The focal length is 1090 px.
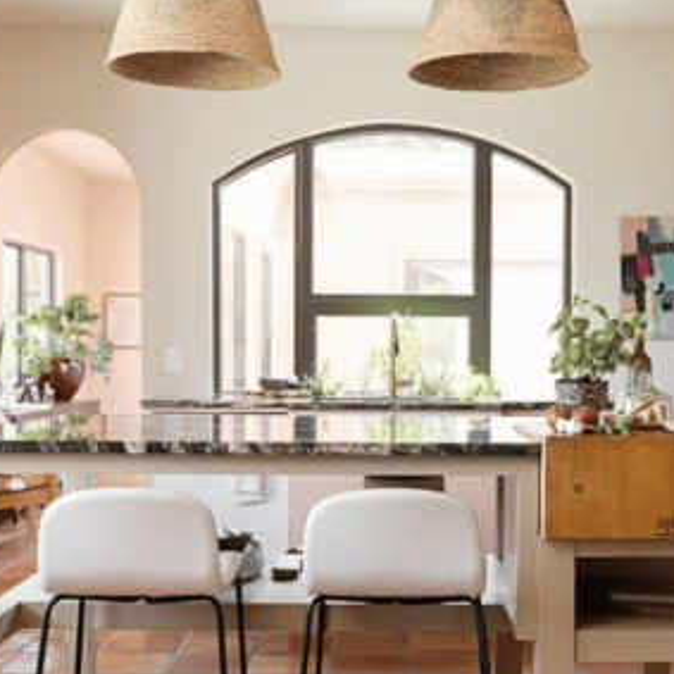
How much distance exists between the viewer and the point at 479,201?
5570mm

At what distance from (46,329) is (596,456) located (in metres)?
4.02

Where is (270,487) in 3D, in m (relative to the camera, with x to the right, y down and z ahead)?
(-0.24, 0.56, 4.04)

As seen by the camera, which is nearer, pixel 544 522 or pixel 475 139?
pixel 544 522

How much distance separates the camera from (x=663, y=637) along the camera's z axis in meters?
2.57

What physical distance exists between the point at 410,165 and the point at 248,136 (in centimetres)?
122

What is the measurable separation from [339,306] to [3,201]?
3348mm

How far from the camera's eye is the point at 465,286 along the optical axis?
570 cm

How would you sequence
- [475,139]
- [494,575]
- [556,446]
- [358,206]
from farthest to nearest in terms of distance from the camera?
[358,206], [475,139], [494,575], [556,446]

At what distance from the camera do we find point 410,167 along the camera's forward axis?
21.0 feet

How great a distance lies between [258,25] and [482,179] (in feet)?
9.97

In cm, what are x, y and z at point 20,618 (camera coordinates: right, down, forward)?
(-84, 75, 294)

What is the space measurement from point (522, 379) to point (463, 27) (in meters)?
4.33

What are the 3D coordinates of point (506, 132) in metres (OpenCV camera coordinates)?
(0.85, -1.02, 5.44)

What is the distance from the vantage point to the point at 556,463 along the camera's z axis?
2508 millimetres

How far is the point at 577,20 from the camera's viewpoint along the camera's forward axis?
17.1ft

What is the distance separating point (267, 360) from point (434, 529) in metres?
5.11

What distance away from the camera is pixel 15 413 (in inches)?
238

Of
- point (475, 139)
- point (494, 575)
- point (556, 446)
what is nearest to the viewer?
point (556, 446)

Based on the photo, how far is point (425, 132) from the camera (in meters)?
5.58

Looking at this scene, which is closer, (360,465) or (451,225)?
(360,465)

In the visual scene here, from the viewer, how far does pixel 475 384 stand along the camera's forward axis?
5.28 meters

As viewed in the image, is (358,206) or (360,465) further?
(358,206)
